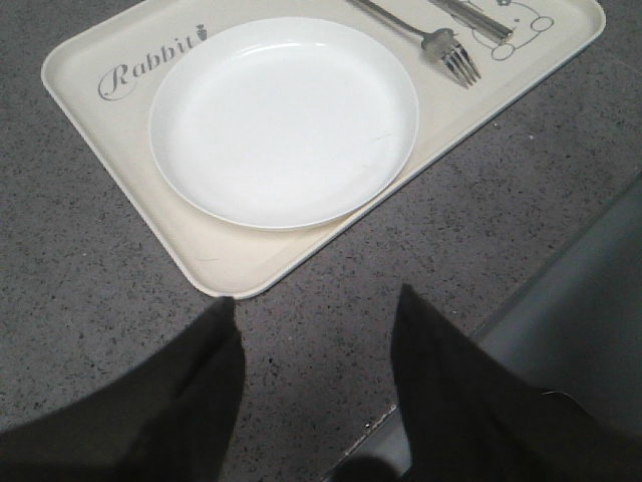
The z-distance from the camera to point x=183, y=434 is 8 centimetres.
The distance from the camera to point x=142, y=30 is 41 centimetres.
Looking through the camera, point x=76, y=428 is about 7 centimetres away.
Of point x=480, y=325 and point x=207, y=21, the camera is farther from point x=207, y=21.
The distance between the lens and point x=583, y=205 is 32 centimetres.
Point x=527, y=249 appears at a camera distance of 30 centimetres.
